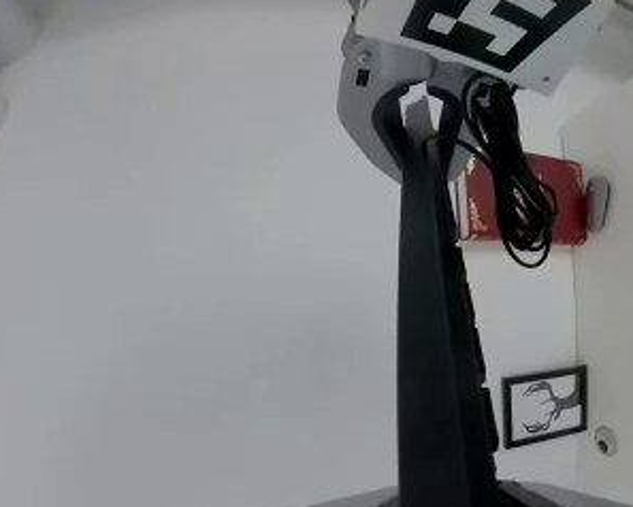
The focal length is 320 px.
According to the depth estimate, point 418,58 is 17 centimetres from the camera.
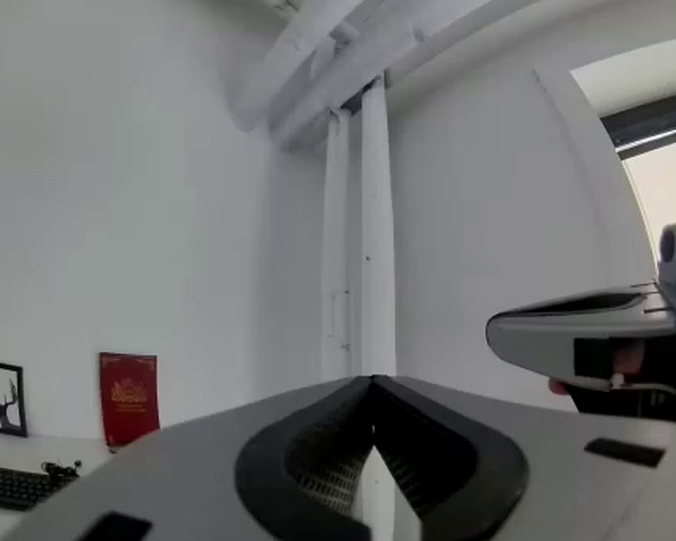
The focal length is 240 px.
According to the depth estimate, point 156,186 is 72 centimetres from the camera.
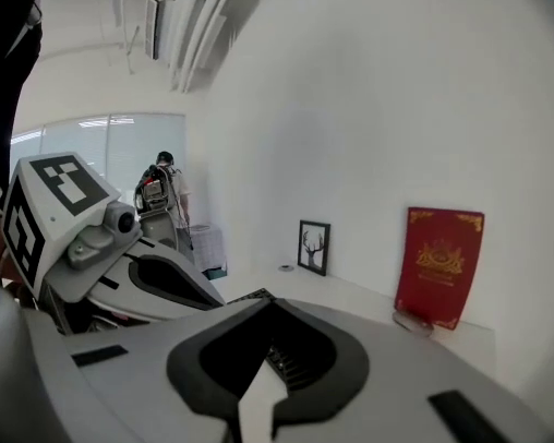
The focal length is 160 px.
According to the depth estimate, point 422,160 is 31 centimetres from the camera.
